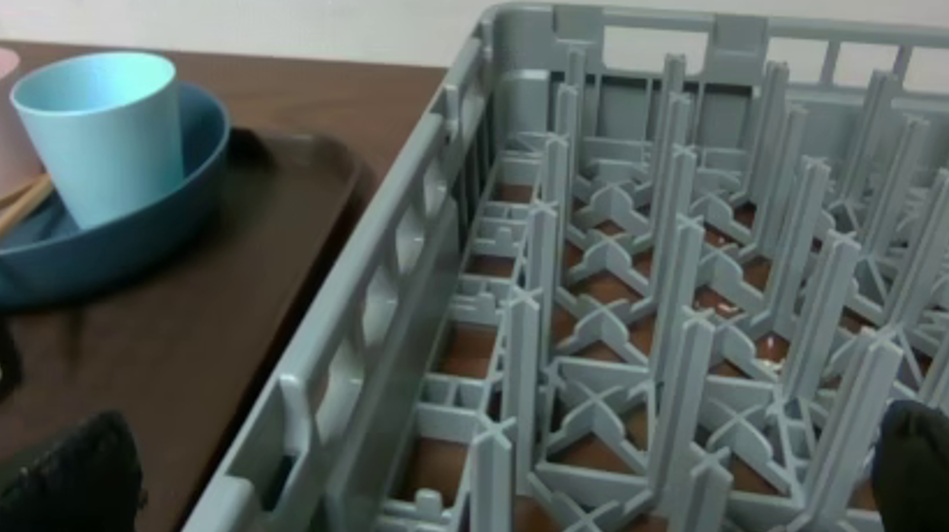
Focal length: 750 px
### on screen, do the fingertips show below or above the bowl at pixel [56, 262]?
Below.

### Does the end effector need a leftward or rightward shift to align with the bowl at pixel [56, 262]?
Left.

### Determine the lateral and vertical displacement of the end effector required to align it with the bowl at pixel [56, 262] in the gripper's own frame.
19.7 cm to the left, 9.6 cm down.

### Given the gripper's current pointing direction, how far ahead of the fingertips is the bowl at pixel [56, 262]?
22.3 cm.

